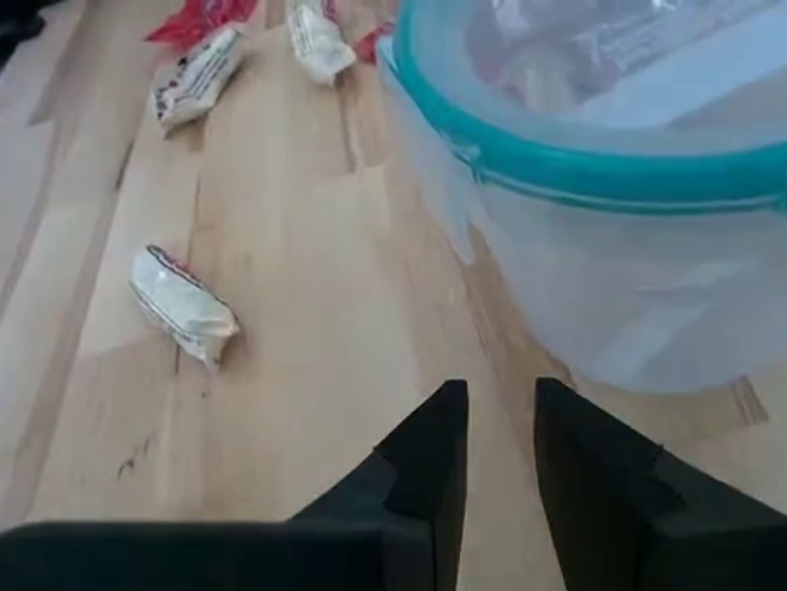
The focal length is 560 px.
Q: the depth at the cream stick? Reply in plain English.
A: From the viewpoint of this photo, the cream stick is 0.195 meters away.
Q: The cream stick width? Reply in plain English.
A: For the cream stick, the width is 0.018 meters.
